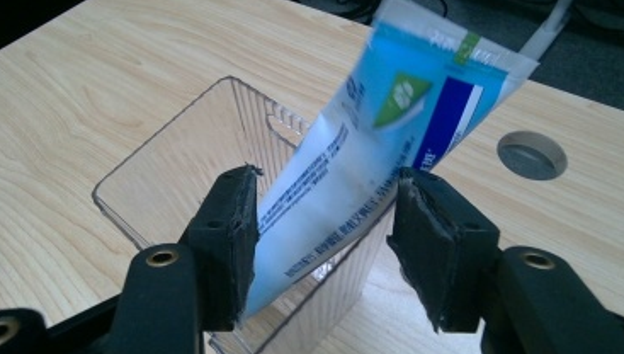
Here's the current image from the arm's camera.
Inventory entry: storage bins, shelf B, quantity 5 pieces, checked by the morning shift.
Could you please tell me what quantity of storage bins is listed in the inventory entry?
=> The entry lists 5 pieces.
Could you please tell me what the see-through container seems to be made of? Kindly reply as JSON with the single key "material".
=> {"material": "clear plastic"}
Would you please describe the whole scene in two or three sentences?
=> Two black gripper fingers are holding a blue and white tube over a clear, ribbed plastic container. The container stands on a table with a light wood-grain surface, which has a round hole in it. Part of a dark floor can be seen beyond the table.
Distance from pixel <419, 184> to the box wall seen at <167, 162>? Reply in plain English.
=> ~14 cm
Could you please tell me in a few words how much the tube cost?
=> Sorry, the photo doesn't show that.
